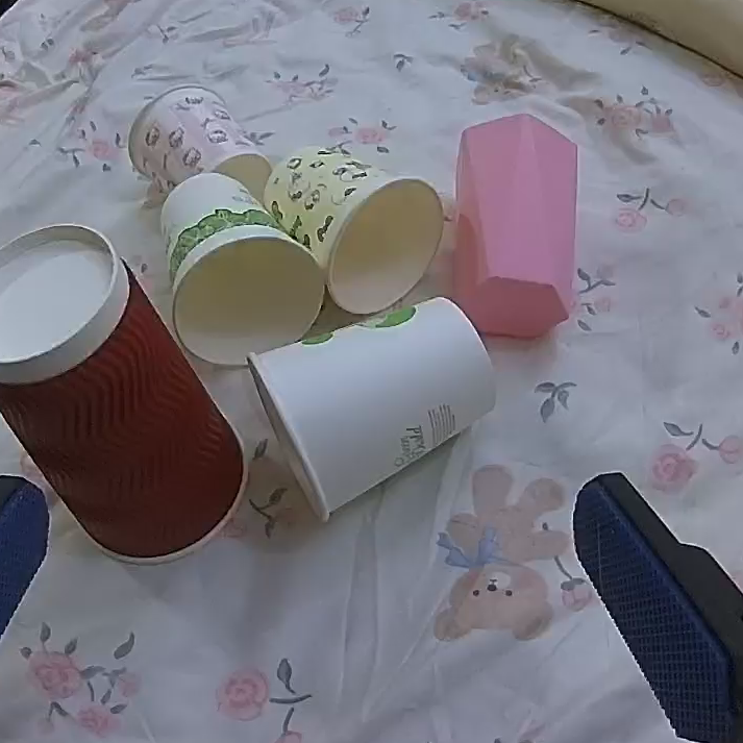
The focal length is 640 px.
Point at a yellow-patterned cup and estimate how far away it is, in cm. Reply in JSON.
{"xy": [367, 223], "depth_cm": 28.4}
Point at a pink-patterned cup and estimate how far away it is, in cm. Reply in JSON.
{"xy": [181, 133], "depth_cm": 34.5}
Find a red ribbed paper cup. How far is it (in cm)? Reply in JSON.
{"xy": [66, 345], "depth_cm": 17.5}
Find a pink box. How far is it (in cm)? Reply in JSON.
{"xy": [518, 167], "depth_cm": 28.9}
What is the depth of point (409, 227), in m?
0.30
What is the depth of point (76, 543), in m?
0.26
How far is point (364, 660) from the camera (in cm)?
20.9
